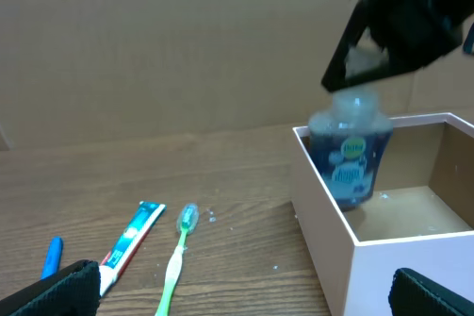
Q: how much left or right till im lined up with the bottle
[A] 101 mm right [B] 101 mm left
A: A
Q: With 360 mm more along my pointing direction, would I still be short of the bottle?
[A] No [B] Yes
A: A
